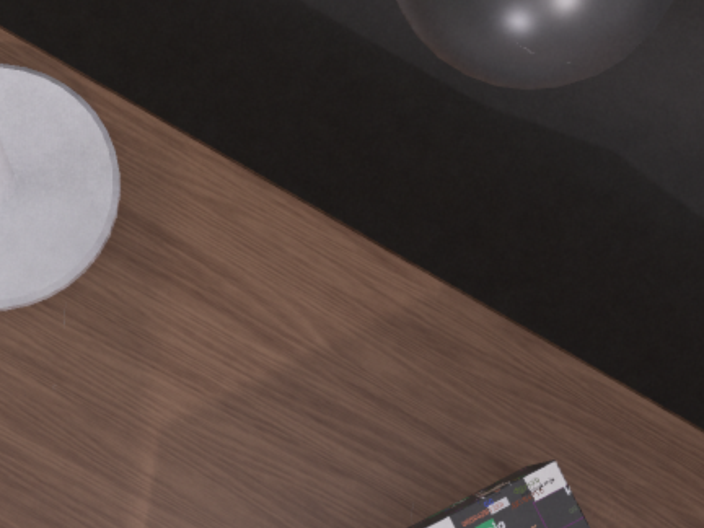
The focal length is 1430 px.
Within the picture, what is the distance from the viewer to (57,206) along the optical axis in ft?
2.21

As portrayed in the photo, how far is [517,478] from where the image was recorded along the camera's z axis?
63.4 cm

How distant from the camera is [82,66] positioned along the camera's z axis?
3.680ft

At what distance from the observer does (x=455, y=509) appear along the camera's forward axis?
2.086 feet

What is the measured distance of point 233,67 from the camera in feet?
3.07

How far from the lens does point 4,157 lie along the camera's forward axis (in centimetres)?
62.5

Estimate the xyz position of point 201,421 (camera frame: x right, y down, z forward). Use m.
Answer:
(-0.071, 0.074, 0.675)

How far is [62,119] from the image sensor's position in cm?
68.1

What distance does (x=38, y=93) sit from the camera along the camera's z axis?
2.236 ft

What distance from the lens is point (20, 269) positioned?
2.180 ft
